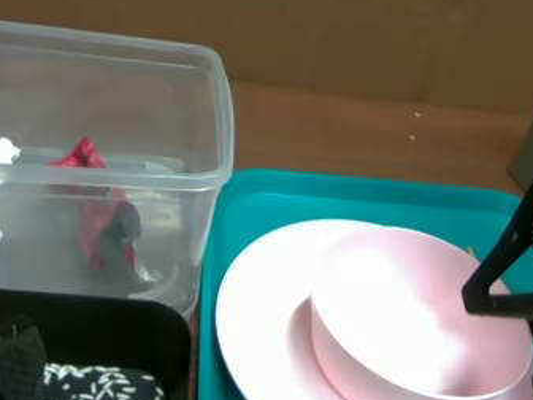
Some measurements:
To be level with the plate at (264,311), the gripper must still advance 161mm.
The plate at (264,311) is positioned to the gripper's left.
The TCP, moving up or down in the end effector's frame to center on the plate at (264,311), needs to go 137mm down.
